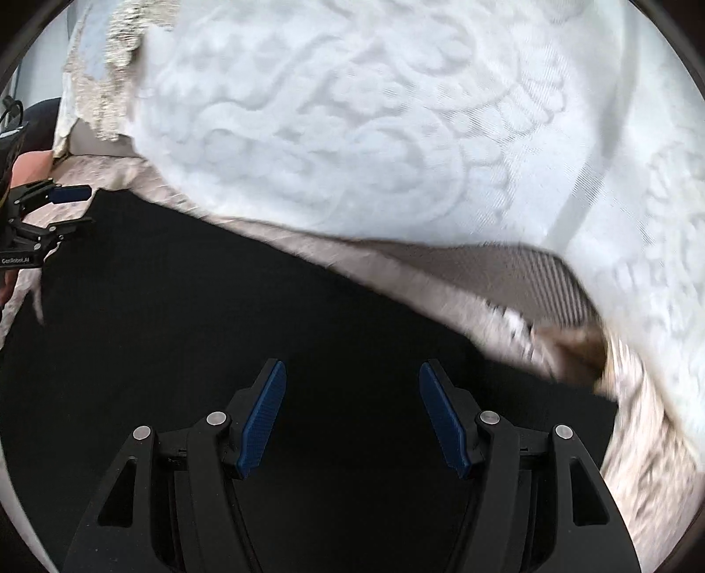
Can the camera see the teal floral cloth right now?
no
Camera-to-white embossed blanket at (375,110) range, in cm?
The distance from the camera to the white embossed blanket at (375,110) is 11.2 cm.
